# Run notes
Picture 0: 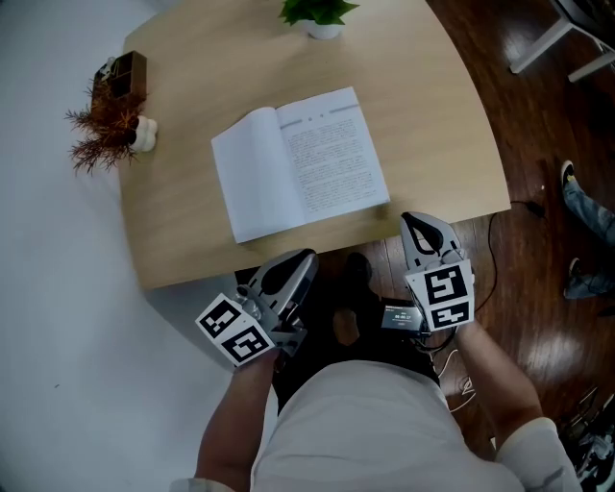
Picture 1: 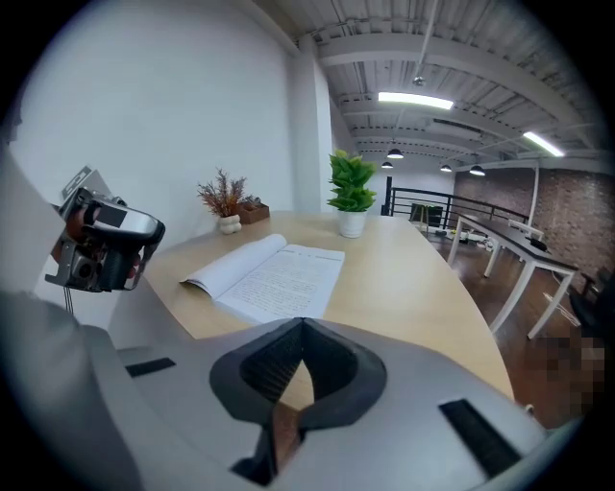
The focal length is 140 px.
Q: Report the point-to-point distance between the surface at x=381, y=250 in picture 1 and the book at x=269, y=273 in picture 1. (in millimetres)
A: 320
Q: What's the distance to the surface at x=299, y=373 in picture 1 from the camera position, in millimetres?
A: 138
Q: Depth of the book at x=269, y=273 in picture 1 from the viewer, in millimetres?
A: 299
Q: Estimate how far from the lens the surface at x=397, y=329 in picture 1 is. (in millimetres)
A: 172
